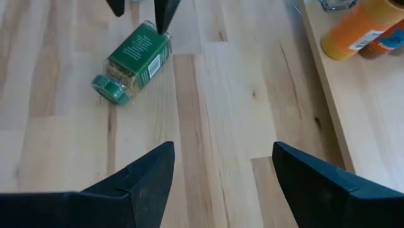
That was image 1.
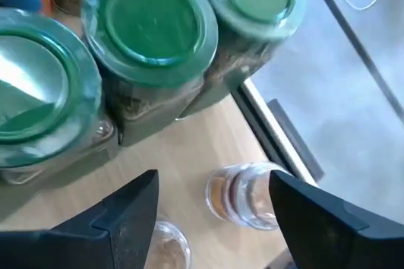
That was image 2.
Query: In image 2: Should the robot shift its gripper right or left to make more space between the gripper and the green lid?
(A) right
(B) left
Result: A
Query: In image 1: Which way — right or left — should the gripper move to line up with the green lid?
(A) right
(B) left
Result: B
